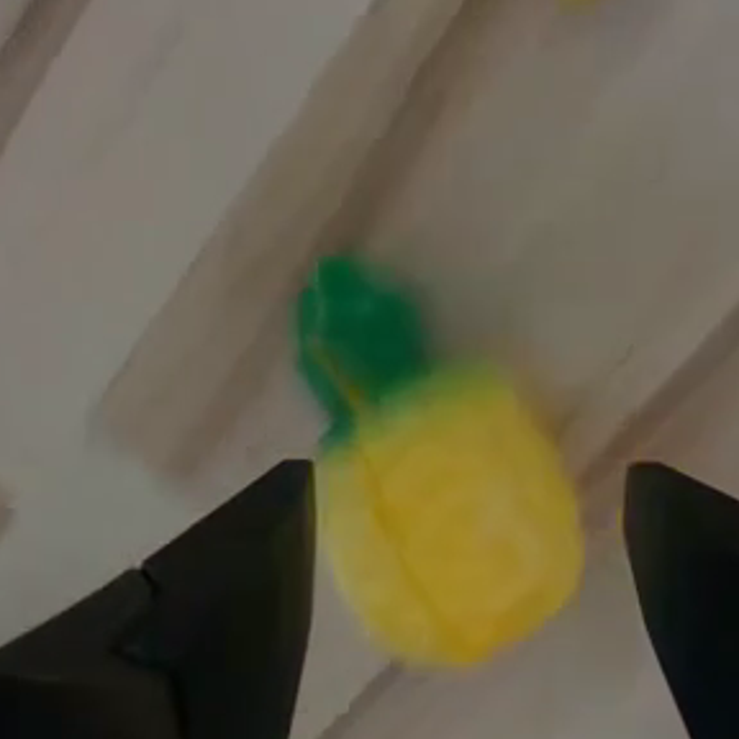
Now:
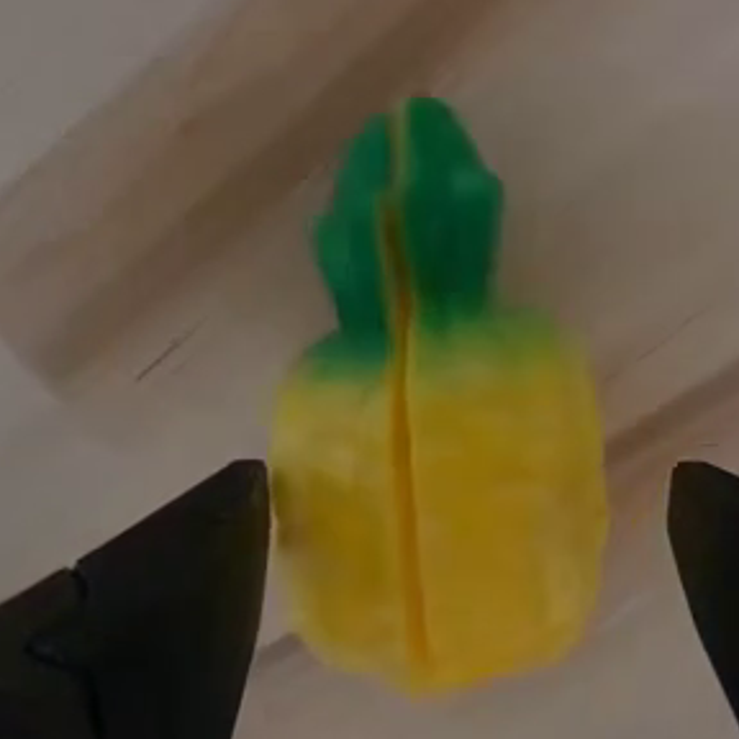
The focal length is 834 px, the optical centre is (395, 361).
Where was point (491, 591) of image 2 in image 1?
[476, 558]
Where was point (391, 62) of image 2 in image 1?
[354, 209]
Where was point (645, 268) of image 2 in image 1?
[586, 304]
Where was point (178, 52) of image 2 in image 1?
[213, 241]
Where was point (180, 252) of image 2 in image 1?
[247, 373]
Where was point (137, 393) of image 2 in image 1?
[241, 481]
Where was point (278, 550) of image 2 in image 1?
[338, 564]
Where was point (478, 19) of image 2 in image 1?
[405, 164]
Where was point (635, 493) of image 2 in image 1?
hidden
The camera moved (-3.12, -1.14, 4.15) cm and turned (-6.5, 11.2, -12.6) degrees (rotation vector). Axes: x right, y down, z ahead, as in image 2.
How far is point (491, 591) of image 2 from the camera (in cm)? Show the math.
Same point in image 1: (476, 558)
Lens distortion: small
Without the rotation = (476, 558) rotated by (6.5, -11.2, 12.6) degrees = (280, 456)
Shift in x = 280 - 491 = -211 px
Pixels from centre = 280 - 395 = -115 px
Depth = (focal length × move right - pixels from centre × move ahead) / shift = (834 × (-3.12) - (-115) × 4.15) / (-211) = (-2602.08 - (-477.25)) / (-211) = -2124.83 / (-211) = 10.1 cm
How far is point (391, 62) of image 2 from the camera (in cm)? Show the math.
Same point in image 1: (354, 209)
Lens distortion: small
Without the rotation = (354, 209) rotated by (6.5, -11.2, 12.6) degrees = (232, 80)
Shift in x = 232 - 391 = -159 px
Pixels from centre = 232 - 395 = -163 px
Depth = (focal length × move right - pixels from centre × move ahead) / shift = (834 × (-3.12) - (-163) × 4.15) / (-159) = (-2602.08 - (-676.45)) / (-159) = -1925.63 / (-159) = 12.1 cm
